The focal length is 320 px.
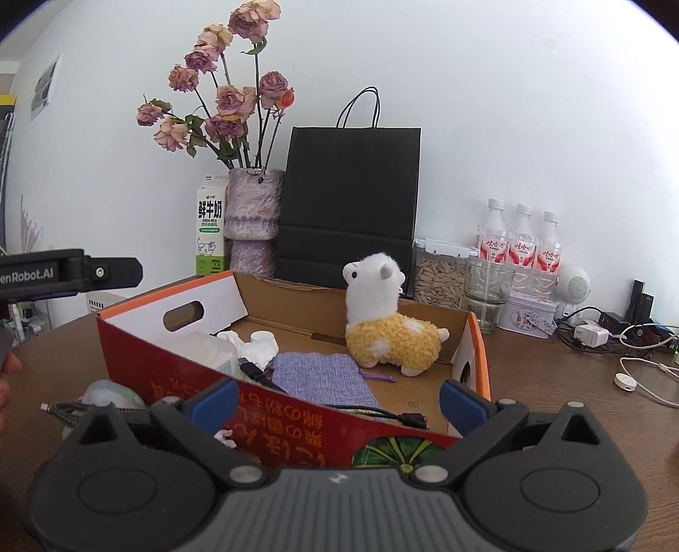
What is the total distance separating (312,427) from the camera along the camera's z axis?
16.6 cm

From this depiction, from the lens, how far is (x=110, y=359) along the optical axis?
239 mm

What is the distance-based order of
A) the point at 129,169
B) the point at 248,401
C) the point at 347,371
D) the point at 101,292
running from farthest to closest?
the point at 101,292
the point at 129,169
the point at 347,371
the point at 248,401

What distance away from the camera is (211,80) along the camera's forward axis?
2.115ft

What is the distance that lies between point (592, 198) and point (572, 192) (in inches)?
2.16

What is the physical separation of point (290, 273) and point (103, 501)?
57.8 cm

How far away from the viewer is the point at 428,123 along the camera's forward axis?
559 mm

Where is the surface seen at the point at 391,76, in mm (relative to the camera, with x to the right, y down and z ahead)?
(111, -500, 546)

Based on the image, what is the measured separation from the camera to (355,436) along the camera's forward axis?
158mm

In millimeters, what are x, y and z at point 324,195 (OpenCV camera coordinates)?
(-28, -203, 554)

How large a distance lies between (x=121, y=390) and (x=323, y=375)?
0.612 feet

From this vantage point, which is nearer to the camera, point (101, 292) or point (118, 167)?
point (118, 167)

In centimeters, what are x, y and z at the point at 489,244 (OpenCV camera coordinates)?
(28.1, -11.7, 54.2)

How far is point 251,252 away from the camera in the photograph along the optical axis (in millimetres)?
632

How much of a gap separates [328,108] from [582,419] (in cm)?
72.1

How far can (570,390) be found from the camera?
30.7 centimetres

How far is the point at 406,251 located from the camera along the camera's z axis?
53.4cm

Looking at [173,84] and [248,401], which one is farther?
[173,84]

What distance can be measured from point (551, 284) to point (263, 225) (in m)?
0.59

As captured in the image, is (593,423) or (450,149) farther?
(450,149)

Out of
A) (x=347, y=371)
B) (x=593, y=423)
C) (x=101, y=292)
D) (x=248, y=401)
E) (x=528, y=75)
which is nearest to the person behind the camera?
(x=593, y=423)

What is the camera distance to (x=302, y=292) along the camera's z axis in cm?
40.5

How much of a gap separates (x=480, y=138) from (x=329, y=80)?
0.36 meters
